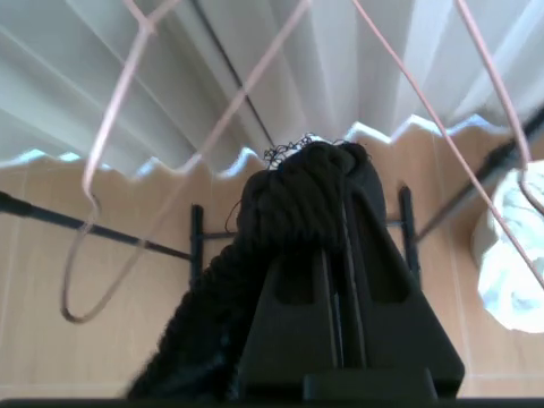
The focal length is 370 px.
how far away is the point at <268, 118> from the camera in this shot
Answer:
Around 1060 mm
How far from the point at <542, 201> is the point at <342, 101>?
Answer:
Around 708 mm
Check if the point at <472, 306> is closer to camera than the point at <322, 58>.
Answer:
No
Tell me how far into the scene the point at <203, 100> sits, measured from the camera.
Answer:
Around 1026 mm
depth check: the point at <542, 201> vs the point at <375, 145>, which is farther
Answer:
The point at <375, 145>
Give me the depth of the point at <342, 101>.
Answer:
Around 1071 mm
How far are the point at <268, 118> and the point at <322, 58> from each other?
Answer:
Around 262 mm
